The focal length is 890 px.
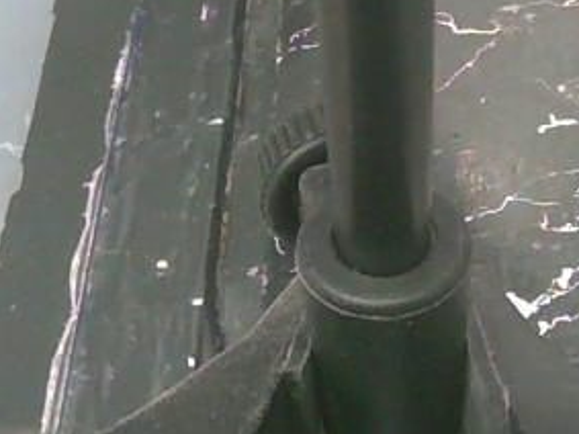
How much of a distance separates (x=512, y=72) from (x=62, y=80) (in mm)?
256

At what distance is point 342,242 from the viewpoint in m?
0.10

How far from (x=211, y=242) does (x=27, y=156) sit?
0.14 meters

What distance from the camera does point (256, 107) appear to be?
43.7 centimetres

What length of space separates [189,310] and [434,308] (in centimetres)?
30.5

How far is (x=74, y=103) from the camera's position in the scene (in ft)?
1.62

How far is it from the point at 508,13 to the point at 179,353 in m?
0.21

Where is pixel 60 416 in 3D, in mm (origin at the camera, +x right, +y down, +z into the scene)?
(-94, 82, 390)

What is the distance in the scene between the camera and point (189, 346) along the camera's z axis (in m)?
0.39

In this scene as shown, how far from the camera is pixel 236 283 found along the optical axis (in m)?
0.40

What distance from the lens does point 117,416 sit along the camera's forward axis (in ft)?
1.27

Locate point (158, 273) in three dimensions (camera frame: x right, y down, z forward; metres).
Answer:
(-0.058, 0.025, 0.415)

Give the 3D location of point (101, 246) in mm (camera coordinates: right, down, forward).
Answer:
(-87, 13, 435)

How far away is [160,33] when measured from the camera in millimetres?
491

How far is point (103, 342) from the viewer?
0.41 metres

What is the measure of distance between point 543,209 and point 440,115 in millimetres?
67

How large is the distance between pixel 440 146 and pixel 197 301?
126mm

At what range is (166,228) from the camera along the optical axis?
1.393ft
